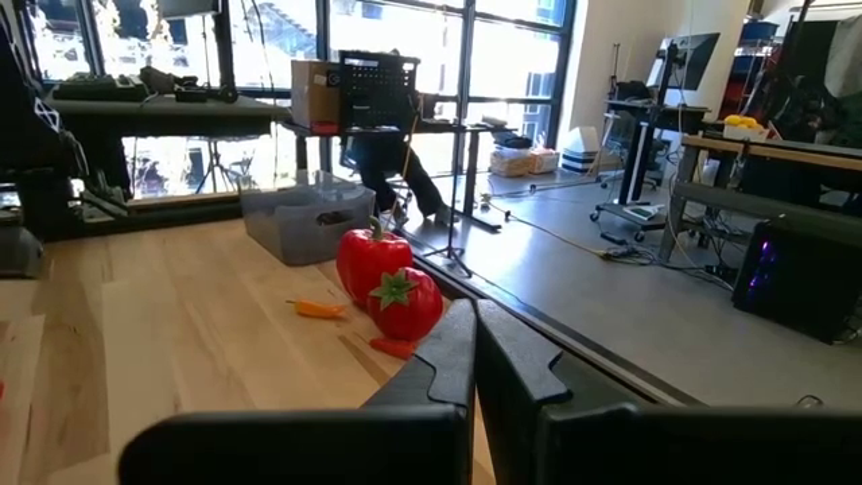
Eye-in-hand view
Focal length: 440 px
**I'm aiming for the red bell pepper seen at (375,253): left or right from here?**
Left

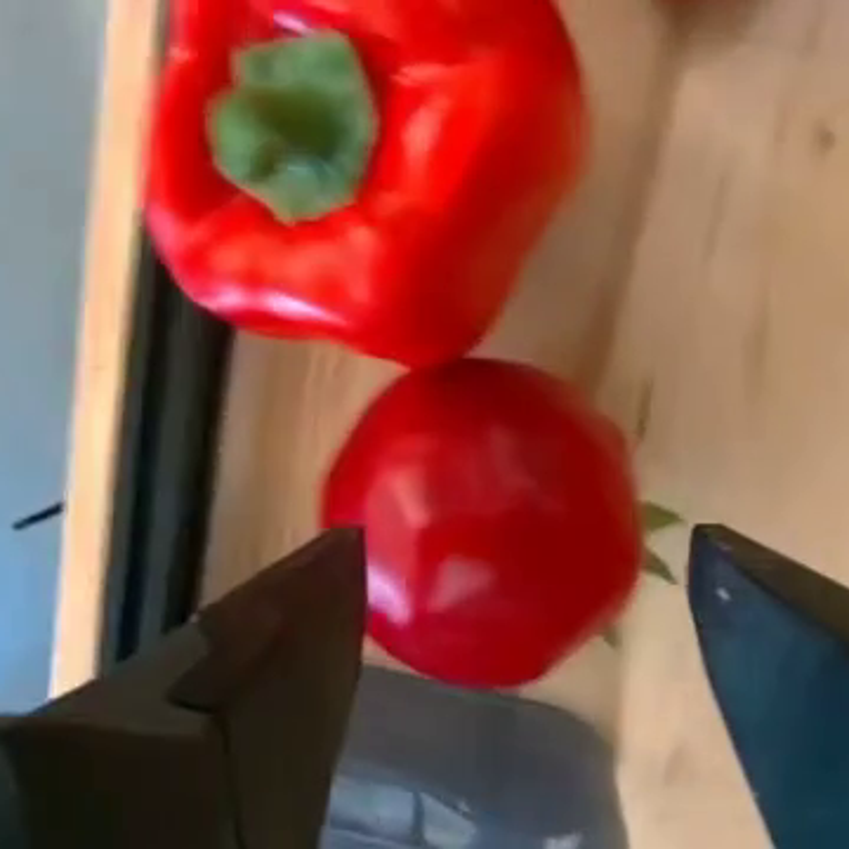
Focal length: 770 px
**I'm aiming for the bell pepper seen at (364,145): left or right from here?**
Left

